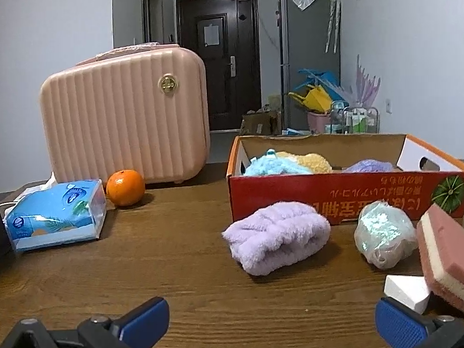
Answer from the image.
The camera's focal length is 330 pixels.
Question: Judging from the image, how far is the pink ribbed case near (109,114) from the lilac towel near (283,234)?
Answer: ~38.3 cm

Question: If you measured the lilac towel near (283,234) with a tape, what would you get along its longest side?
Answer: ~9.4 cm

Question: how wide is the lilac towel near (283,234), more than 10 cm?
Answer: no

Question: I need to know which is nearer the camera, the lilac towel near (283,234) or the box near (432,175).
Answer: the lilac towel

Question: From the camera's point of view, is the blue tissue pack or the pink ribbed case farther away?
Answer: the pink ribbed case

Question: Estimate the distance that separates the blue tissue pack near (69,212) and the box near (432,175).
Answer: ~46.5 cm

